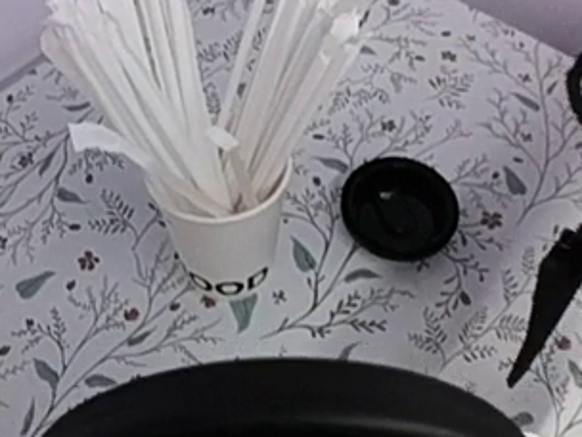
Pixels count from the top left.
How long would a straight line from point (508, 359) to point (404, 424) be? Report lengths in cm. Approximately 39.2 centimeters.
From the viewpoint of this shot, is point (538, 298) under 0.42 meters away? Yep.
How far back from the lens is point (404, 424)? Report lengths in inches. Looks like 2.8 inches.
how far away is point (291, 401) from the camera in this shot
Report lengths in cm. Around 7.1 centimeters.
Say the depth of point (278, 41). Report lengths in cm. 34.7 centimeters or so.
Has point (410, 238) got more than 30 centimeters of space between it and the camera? Yep.
